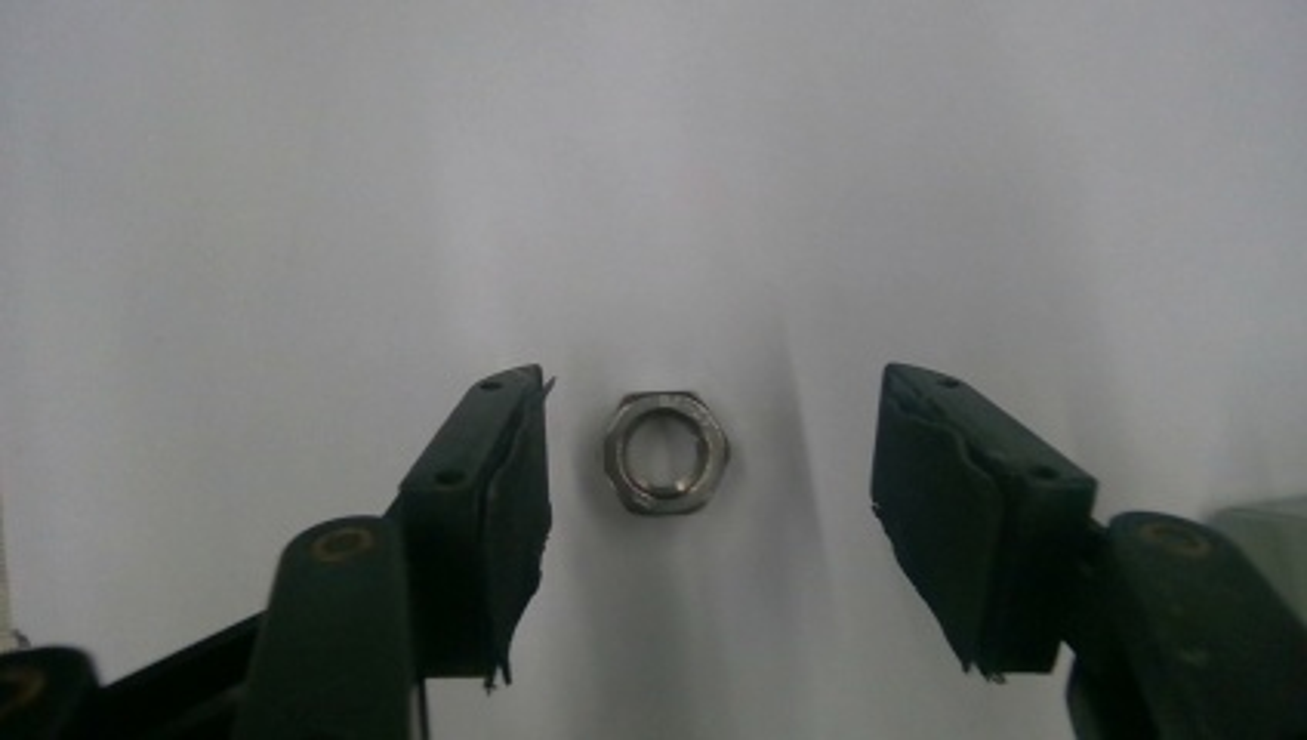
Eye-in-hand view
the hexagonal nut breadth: 2 cm
